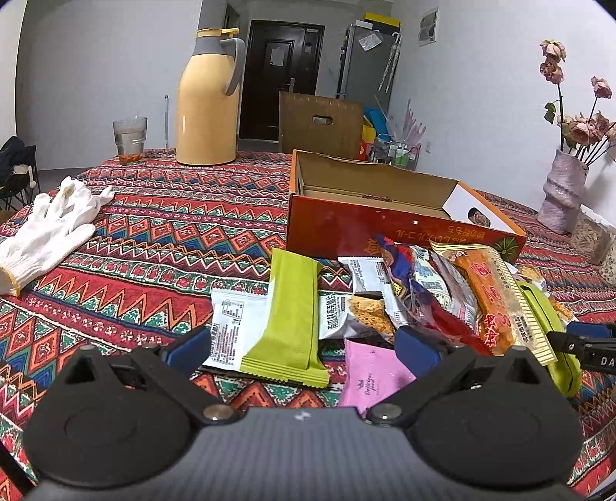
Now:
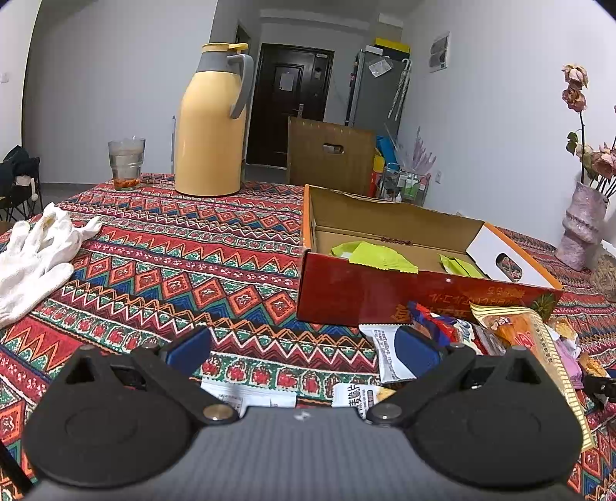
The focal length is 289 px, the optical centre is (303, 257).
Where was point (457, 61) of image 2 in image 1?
[446, 36]
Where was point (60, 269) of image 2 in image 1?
[83, 229]
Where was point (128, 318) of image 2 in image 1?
[148, 258]
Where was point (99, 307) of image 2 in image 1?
[122, 253]
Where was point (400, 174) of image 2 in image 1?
[391, 144]
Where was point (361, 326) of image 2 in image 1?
[339, 258]
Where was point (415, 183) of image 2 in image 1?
[405, 152]
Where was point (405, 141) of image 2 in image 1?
[395, 112]
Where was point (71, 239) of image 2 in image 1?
[91, 204]
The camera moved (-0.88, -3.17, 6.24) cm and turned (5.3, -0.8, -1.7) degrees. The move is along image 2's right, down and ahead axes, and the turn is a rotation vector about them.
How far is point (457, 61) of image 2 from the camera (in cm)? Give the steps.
In image 1: (446, 36)
Lens distortion: too large to triangulate
Estimated depth ≈ 147.4 cm
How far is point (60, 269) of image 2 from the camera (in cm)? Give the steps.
In image 1: (83, 229)
Lens distortion: too large to triangulate
Estimated depth ≈ 23.7 cm
